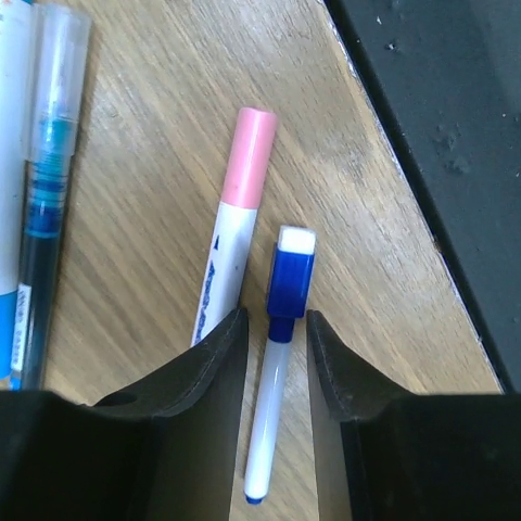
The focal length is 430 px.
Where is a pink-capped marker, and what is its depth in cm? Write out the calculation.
Position in the image: (254, 135)
Endpoints: (215, 225), (252, 233)
Apparent size = √((252 − 215)² + (233 − 225)²) = 38 px
Actual size ≈ 1.2 cm
Depth = focal length × actual size ÷ apparent size = 430 × 1.2 ÷ 38 = 13.6 cm
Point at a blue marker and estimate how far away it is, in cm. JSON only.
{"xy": [61, 26], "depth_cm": 11.9}
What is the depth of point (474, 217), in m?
0.158
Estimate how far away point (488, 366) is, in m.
0.175
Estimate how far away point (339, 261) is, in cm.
15.5
